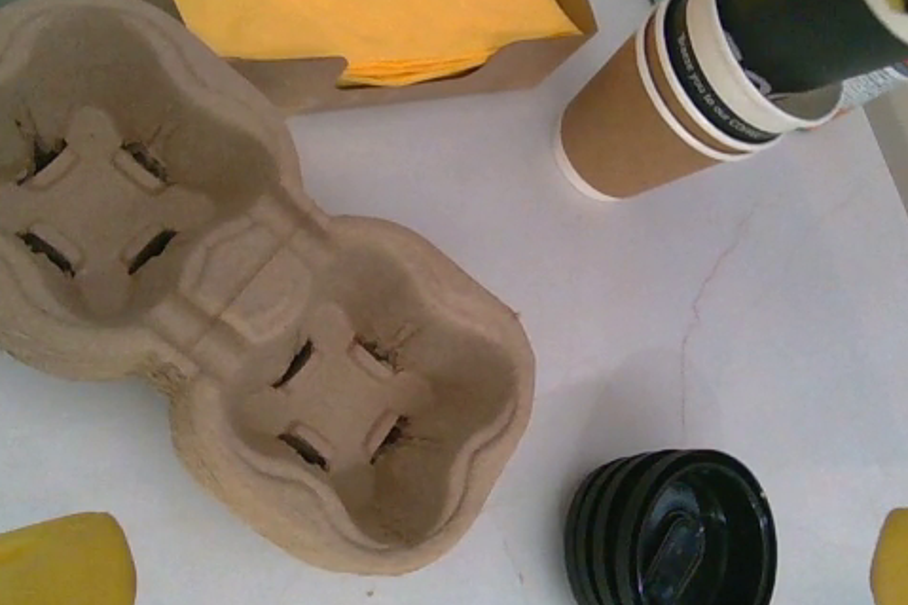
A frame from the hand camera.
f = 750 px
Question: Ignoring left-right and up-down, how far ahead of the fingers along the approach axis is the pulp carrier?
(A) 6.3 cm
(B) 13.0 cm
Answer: B

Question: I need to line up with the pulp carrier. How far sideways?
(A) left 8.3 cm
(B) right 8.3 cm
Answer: A

